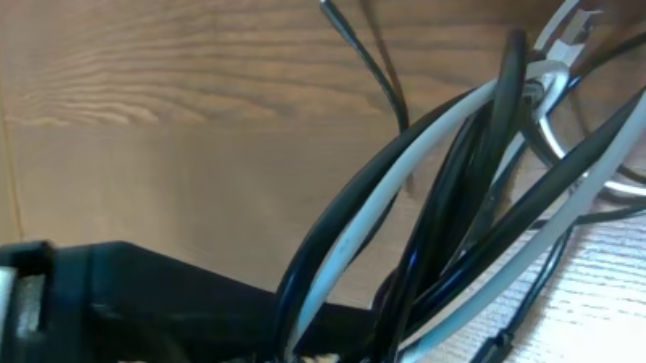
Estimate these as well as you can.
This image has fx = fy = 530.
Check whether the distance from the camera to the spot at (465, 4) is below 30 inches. yes
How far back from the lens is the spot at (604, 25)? approx. 9.1 inches
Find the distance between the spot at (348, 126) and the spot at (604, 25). approx. 5.5 inches
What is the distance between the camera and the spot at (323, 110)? approx. 13.4 inches
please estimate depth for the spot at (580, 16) approx. 9.3 inches
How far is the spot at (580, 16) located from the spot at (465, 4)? approx. 2.1 inches
